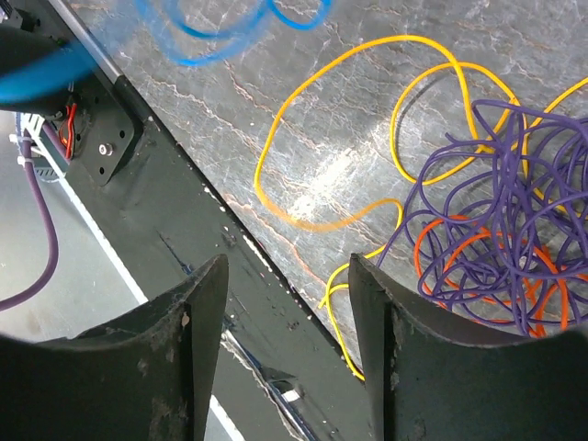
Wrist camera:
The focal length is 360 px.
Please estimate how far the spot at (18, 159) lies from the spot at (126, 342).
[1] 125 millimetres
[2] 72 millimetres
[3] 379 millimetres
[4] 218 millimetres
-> [3] 379 millimetres
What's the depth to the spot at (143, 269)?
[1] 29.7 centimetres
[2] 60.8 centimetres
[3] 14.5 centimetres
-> [1] 29.7 centimetres
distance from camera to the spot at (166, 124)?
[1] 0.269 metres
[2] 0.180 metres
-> [1] 0.269 metres
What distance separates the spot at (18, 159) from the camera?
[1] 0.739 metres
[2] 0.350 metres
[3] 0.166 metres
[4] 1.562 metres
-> [2] 0.350 metres
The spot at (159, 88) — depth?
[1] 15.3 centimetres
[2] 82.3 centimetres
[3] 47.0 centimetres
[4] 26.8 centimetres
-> [4] 26.8 centimetres
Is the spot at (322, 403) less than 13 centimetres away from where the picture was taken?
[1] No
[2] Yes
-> [1] No
